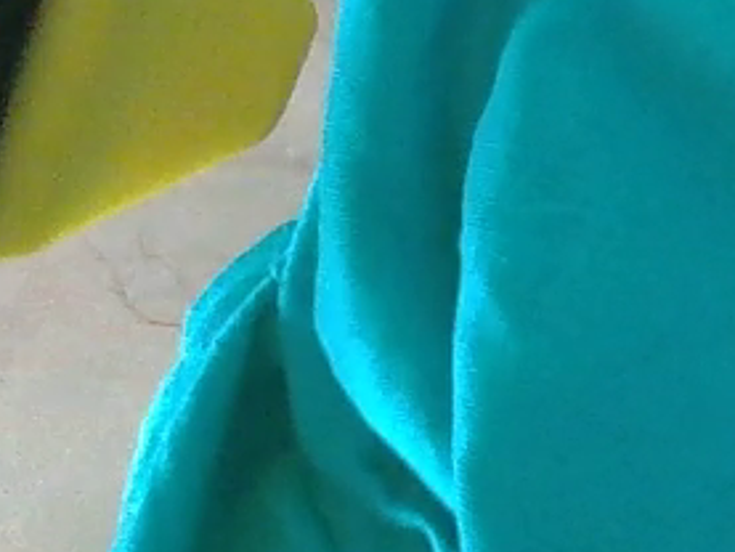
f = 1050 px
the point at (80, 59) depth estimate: 7.9 cm.
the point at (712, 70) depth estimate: 12.3 cm.
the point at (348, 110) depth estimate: 13.2 cm.
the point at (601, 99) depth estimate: 12.3 cm.
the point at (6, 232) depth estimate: 8.2 cm.
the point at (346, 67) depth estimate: 13.4 cm.
